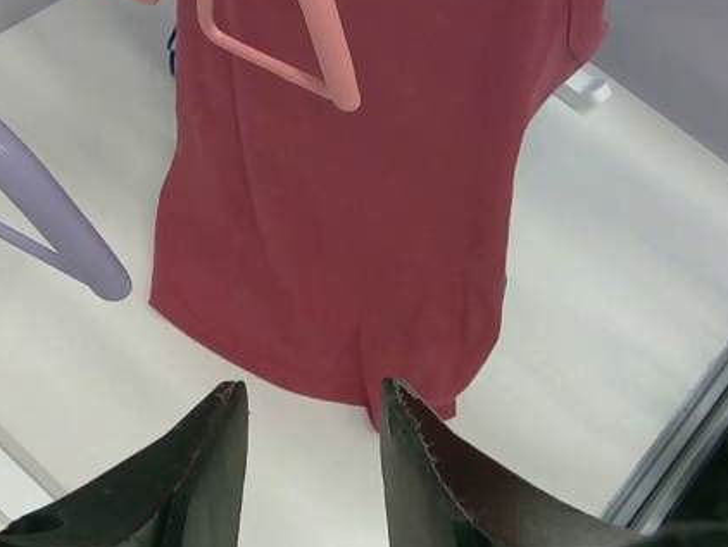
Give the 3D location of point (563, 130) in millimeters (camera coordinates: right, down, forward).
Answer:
(202, -145, 714)

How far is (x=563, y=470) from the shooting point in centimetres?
54.7

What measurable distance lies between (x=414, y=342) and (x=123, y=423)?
9.14 inches

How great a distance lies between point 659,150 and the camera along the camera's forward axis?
723 millimetres

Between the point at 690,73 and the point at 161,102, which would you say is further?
the point at 690,73

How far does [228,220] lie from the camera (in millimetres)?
511

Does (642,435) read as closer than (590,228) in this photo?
Yes

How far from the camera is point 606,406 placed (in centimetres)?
58.0

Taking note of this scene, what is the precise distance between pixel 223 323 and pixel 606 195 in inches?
15.60

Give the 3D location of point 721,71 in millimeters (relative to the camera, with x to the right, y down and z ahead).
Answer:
(352, -198, 704)

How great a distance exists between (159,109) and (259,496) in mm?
377

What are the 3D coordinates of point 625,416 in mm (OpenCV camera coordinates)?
(219, 121, 579)

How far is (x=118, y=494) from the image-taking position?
3.19 inches

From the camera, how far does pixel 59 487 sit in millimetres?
472

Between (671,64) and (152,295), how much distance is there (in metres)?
0.575

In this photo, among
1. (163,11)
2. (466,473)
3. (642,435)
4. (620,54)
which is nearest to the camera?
(466,473)

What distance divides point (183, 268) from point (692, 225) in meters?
0.490

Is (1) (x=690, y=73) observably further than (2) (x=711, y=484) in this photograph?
Yes

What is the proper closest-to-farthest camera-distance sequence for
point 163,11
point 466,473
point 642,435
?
point 466,473, point 642,435, point 163,11

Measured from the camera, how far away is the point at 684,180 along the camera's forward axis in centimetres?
71.0

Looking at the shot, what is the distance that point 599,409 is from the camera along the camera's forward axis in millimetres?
578

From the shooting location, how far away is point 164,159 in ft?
2.029
